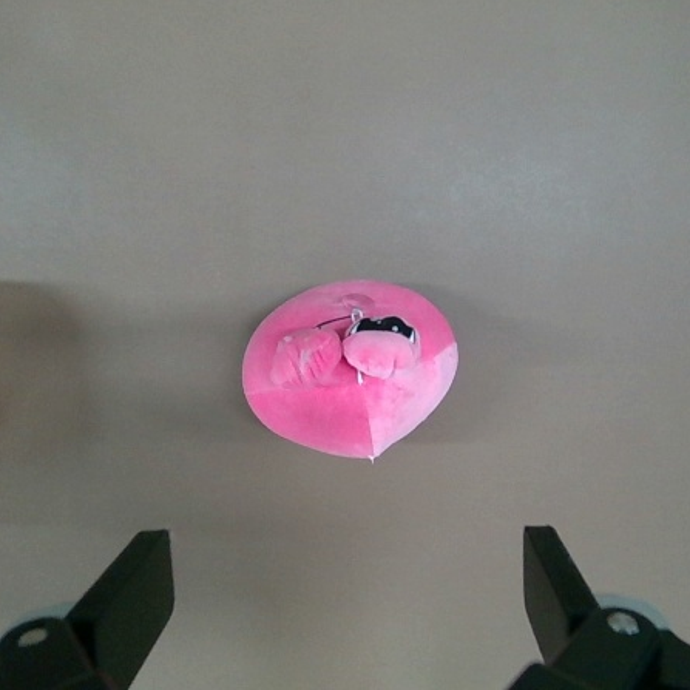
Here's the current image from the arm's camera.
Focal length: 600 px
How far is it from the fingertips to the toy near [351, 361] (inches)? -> 10.7 inches
